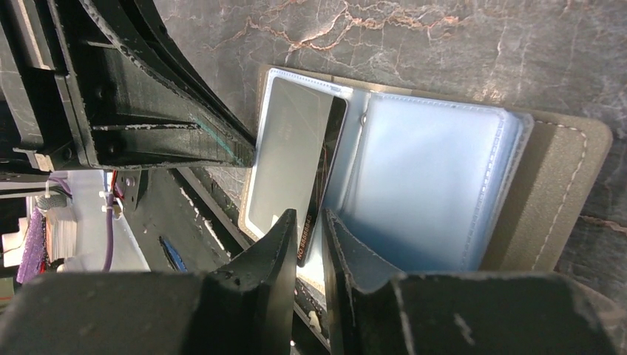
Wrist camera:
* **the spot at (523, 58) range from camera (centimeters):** 9.8
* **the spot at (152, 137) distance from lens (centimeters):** 17.0
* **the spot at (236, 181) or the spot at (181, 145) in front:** spot at (181, 145)
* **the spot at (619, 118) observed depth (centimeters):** 8.4
